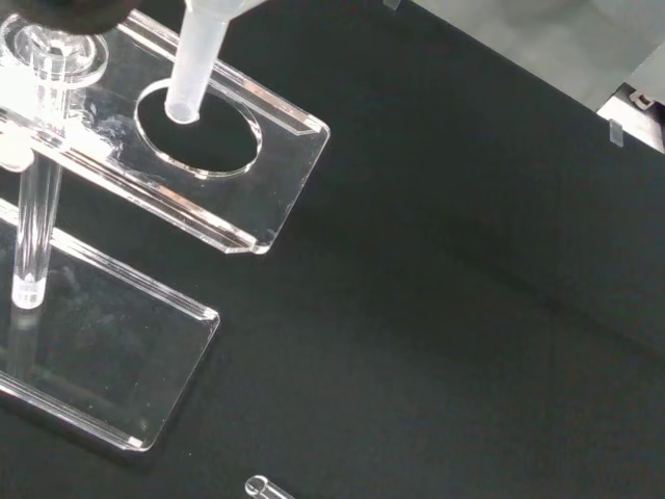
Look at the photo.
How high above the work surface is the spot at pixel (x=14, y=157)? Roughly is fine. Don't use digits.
fifteen centimetres
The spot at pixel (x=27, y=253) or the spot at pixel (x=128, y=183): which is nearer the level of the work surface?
the spot at pixel (x=27, y=253)
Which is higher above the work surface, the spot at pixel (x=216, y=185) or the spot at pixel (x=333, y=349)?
the spot at pixel (x=216, y=185)
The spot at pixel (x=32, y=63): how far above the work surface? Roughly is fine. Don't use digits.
nineteen centimetres
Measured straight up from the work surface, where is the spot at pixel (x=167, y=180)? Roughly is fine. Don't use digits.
eighteen centimetres
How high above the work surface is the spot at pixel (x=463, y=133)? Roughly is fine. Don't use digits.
zero centimetres
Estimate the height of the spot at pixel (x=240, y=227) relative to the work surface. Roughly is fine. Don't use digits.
eighteen centimetres
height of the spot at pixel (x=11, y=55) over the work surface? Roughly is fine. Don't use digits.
nineteen centimetres
